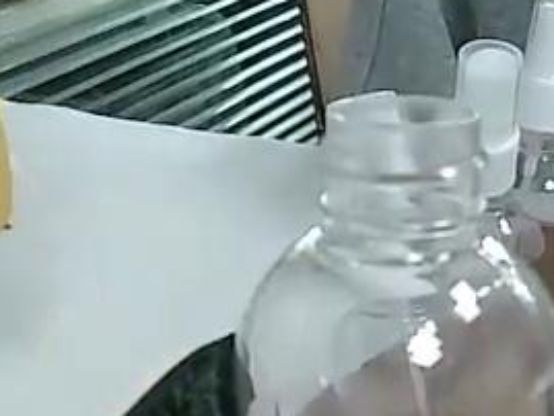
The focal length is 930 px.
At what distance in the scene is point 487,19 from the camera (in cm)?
47.3

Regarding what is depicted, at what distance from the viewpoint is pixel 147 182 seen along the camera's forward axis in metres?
0.657

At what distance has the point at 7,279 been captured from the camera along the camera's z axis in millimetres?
547

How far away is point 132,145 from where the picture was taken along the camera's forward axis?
2.398ft

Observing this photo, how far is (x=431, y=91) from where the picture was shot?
511mm

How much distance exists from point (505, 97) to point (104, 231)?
0.376 meters

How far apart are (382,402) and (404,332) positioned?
1.0 cm

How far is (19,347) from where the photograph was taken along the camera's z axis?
0.474 metres

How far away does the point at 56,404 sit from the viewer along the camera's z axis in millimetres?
421

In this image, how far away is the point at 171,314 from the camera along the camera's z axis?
483mm

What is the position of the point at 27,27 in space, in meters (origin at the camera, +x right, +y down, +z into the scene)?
(-0.233, -0.170, 0.943)

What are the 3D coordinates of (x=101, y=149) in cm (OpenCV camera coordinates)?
(-12.9, -4.3, 72.9)

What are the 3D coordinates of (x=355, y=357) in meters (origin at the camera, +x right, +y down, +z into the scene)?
(0.010, 0.020, 0.123)

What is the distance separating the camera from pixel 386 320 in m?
0.122
